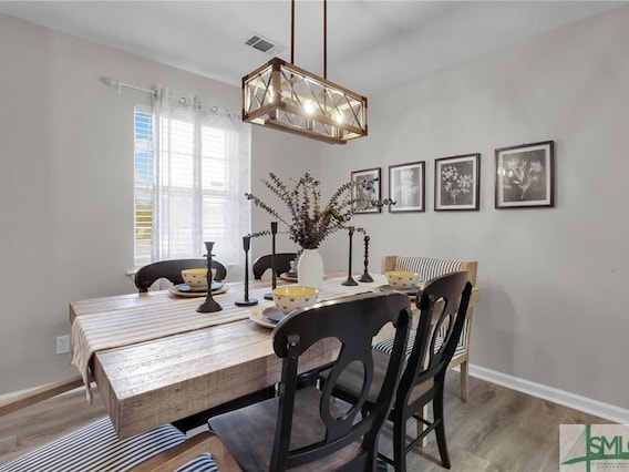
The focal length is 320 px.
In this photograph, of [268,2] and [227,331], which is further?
[268,2]

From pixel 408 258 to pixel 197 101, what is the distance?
2293 millimetres

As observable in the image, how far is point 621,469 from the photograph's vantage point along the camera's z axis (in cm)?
159

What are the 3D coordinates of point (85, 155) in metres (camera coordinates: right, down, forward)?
(-1.68, -0.59, 2.39)

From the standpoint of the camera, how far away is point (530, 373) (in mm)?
2297

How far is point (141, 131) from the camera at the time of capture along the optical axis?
2646 millimetres

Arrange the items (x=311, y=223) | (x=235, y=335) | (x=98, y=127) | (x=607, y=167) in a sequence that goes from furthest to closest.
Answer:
(x=98, y=127) → (x=607, y=167) → (x=311, y=223) → (x=235, y=335)

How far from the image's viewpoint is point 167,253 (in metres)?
2.72

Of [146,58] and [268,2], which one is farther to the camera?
[146,58]

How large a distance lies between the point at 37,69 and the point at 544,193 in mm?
3586

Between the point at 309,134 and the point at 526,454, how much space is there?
6.81 ft

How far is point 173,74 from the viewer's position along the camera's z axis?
2788mm

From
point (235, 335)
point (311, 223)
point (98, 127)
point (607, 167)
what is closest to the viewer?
point (235, 335)

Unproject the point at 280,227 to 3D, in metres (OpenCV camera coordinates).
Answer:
(-0.37, -0.09, 3.54)

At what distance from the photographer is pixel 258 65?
2805mm

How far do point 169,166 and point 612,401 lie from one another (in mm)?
3558

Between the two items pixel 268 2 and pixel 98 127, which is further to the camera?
pixel 98 127

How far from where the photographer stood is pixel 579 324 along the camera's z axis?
2103 millimetres

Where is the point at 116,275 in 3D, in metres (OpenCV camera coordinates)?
(-1.53, 0.31, 2.52)

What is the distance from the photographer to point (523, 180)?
232 centimetres

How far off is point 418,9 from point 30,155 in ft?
8.91

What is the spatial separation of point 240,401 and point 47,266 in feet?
5.54

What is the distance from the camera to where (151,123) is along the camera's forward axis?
268 centimetres
